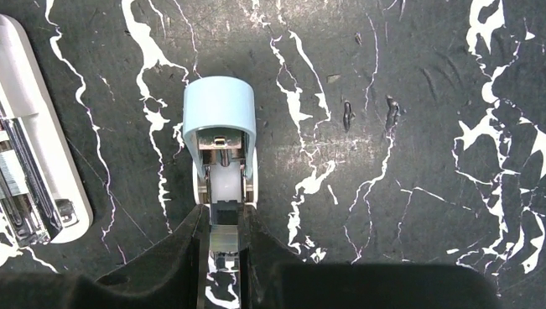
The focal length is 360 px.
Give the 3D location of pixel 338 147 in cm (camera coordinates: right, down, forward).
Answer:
(3.1, -0.3, 17.9)

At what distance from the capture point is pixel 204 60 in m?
0.163

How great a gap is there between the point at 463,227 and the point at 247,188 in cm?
12.0

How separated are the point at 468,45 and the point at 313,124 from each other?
0.078 meters

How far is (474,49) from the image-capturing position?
174 mm

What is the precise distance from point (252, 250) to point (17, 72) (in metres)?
0.128

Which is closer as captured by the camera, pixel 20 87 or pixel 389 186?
pixel 20 87

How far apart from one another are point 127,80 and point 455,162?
162 millimetres

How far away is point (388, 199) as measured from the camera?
0.618 feet

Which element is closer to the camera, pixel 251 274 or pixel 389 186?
pixel 251 274

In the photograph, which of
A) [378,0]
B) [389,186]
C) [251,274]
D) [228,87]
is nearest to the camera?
[251,274]

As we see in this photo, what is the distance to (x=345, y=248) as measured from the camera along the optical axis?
0.632 ft

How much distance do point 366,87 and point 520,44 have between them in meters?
0.071

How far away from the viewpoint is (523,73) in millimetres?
179

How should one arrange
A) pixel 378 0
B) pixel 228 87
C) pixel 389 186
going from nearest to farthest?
pixel 228 87, pixel 378 0, pixel 389 186

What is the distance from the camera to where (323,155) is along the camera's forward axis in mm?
179

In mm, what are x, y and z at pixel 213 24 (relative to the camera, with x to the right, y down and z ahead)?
(-26, -57, 160)

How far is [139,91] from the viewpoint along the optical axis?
163 millimetres

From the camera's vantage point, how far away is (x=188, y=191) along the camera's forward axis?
0.177 meters

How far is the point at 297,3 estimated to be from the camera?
16.2cm

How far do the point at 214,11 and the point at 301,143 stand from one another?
0.234 feet

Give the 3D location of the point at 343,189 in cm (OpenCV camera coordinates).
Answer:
(3.5, 1.8, 18.5)
